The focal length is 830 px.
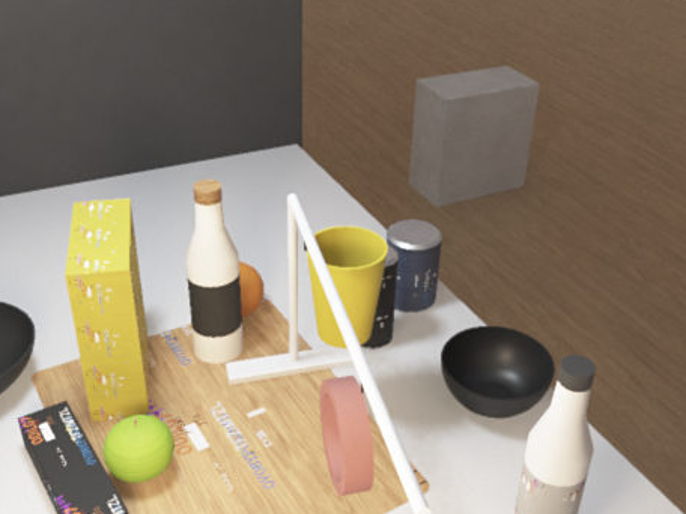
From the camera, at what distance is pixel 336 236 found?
35.89 inches

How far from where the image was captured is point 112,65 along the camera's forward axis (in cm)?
135.0

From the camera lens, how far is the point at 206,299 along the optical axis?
997mm

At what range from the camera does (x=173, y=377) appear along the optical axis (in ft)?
3.366

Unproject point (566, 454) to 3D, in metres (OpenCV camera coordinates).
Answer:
(0.197, 0.175, 0.719)

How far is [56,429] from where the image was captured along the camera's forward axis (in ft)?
2.953

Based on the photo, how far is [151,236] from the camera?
1.292 m

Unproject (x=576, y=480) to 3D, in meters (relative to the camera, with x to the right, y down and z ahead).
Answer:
(0.210, 0.202, 0.734)

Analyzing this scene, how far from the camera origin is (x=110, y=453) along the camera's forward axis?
33.90 inches

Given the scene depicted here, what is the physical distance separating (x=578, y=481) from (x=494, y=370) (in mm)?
298

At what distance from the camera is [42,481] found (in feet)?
2.888

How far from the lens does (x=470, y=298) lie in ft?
8.151

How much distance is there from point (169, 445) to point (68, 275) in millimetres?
198

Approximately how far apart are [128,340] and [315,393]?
22.5cm

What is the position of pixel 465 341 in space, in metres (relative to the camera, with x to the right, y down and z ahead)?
(0.152, 0.105, 1.019)
